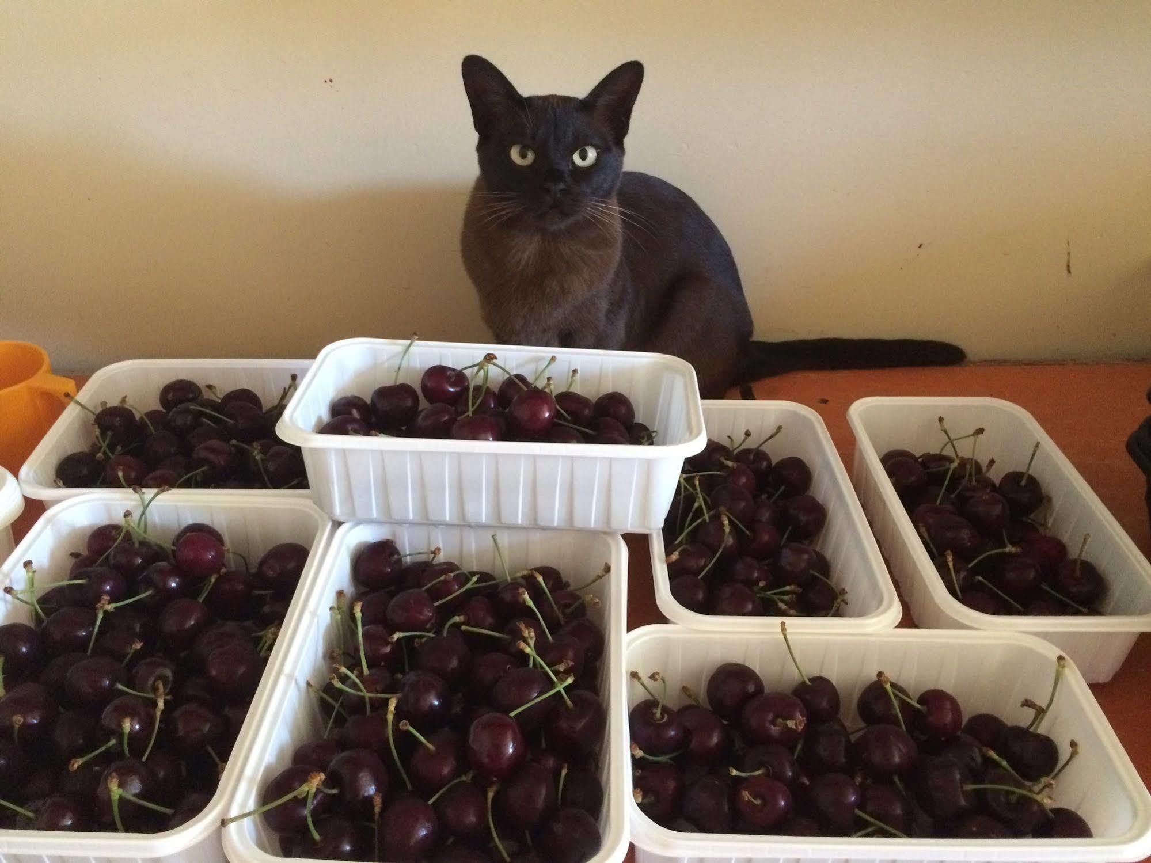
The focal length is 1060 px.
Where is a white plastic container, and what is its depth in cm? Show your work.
Pixel: (497, 463)
Edge pixels: (276, 432), (701, 445)
Size in pixels = √((701 − 276)² + (445 − 432)²) = 425 px
Physical size ≈ 23.1 cm
Distance from the camera = focal length × physical size ÷ size in pixels = 1060 × 23.1 ÷ 425 = 57.6 cm
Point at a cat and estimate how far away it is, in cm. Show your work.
Pixel: (616, 244)
Edge pixels: (464, 88), (958, 361)
Size in pixels = √((958 − 464)² + (361 − 88)²) = 564 px
Physical size ≈ 36.3 cm
Distance from the camera = focal length × physical size ÷ size in pixels = 1060 × 36.3 ÷ 564 = 68.2 cm
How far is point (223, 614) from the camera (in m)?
0.57
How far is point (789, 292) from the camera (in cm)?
84.7
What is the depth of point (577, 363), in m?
0.65
